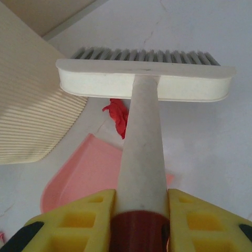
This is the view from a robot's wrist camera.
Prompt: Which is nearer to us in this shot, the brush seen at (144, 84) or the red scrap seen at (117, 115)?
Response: the brush

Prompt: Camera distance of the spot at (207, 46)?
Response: 11.8 inches

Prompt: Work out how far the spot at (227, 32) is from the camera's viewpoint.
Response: 11.5 inches

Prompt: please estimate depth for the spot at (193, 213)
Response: 2.8 inches

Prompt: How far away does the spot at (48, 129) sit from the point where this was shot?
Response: 12.7 inches

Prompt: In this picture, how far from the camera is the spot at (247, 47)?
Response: 10.9 inches

